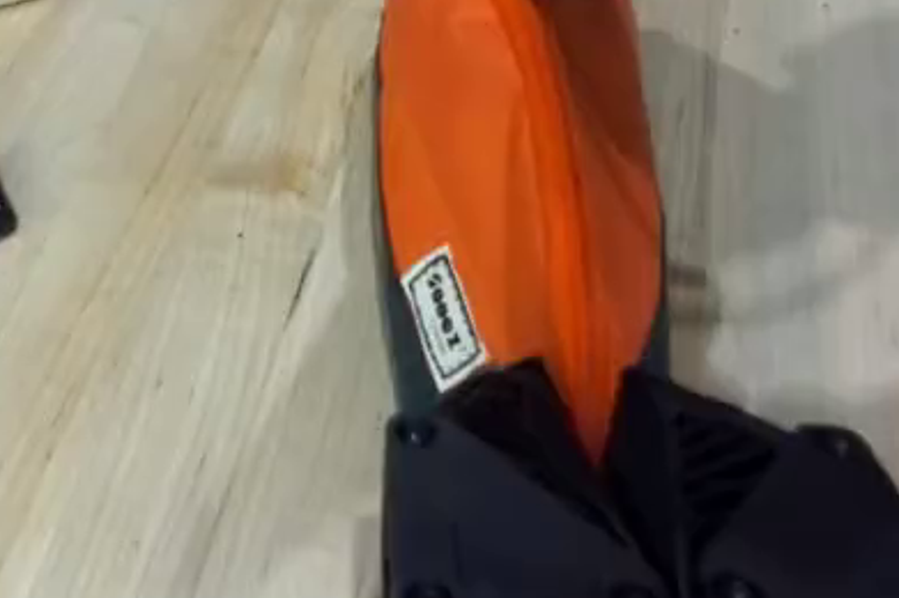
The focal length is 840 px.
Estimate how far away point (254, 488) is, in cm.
25.4
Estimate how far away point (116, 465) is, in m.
0.257
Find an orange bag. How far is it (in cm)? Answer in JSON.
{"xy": [520, 196], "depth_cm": 19.4}
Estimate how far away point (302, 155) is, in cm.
31.6
